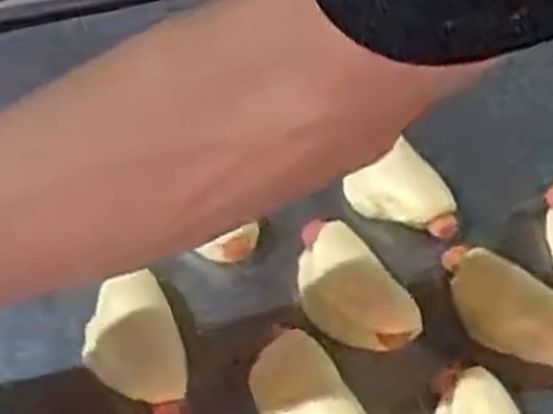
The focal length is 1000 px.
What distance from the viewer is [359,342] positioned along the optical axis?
0.527 meters

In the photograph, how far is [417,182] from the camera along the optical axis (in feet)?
1.878

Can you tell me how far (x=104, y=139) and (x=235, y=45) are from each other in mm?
60

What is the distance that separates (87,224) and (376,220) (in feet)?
0.800

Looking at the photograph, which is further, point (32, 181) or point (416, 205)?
point (416, 205)

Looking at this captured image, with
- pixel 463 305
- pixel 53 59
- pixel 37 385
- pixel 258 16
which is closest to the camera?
pixel 258 16

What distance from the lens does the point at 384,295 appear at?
1.732ft

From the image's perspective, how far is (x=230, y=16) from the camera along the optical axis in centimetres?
36.2

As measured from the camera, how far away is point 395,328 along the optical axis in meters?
0.527

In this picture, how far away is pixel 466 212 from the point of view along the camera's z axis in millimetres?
596

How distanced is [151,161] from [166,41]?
45 millimetres

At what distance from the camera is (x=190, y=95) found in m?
0.365

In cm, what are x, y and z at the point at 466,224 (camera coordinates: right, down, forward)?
(11.2, 1.1, 59.7)

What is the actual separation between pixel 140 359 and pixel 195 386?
0.105ft

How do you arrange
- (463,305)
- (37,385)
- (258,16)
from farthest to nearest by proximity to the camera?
(463,305)
(37,385)
(258,16)

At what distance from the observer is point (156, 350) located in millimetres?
502

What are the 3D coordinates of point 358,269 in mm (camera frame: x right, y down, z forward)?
(43, 33, 533)

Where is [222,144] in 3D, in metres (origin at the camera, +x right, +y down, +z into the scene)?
(-0.020, -0.023, 0.363)

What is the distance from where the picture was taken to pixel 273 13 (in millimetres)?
357

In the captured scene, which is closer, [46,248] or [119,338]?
[46,248]

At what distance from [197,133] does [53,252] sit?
75 millimetres

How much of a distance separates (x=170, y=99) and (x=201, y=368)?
0.181m

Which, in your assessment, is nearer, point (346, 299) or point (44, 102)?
point (44, 102)
